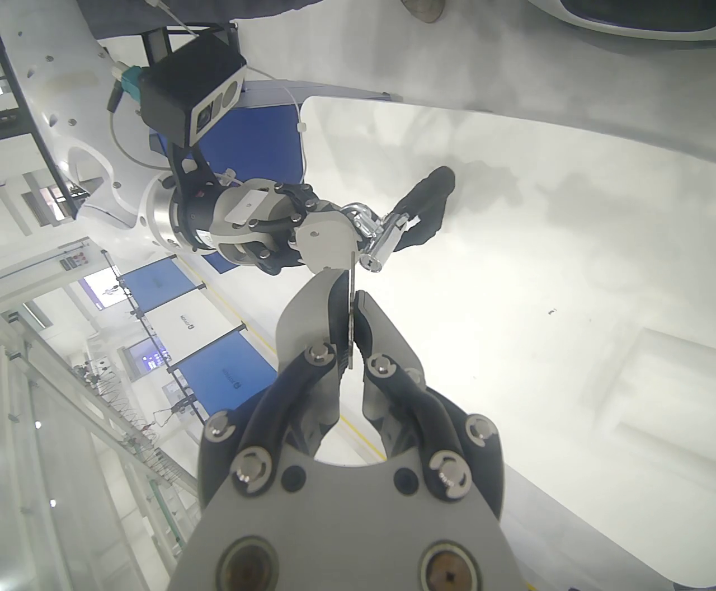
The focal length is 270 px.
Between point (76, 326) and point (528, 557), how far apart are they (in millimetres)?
7906

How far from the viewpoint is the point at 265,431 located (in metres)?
0.07

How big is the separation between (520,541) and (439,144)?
2.60 meters

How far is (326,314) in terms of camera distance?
0.320ft

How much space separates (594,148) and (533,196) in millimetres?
71

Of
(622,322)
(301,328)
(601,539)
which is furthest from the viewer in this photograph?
(601,539)

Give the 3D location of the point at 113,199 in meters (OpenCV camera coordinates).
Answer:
(-0.214, -0.088, 0.232)

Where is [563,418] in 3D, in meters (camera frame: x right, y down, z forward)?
(0.343, 0.195, 0.404)

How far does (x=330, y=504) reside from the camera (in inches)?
2.22

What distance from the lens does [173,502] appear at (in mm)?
4801

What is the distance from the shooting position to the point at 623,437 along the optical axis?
0.30 meters

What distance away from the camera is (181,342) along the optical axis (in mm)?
3880

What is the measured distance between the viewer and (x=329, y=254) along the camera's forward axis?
202 mm

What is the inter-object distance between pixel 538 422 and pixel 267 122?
2.842 feet

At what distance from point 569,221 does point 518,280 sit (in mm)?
97

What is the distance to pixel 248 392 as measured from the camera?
335.4 cm

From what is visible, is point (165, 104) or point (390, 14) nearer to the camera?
point (165, 104)

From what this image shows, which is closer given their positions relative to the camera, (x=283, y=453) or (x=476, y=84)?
(x=283, y=453)

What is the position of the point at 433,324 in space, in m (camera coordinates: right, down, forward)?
(0.167, 0.055, 0.519)

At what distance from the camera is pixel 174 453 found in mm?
4782

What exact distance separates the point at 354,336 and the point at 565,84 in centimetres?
96.7

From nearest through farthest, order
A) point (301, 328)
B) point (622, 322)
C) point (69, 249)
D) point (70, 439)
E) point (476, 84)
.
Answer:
point (301, 328) → point (622, 322) → point (476, 84) → point (70, 439) → point (69, 249)

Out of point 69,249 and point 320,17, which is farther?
point 69,249
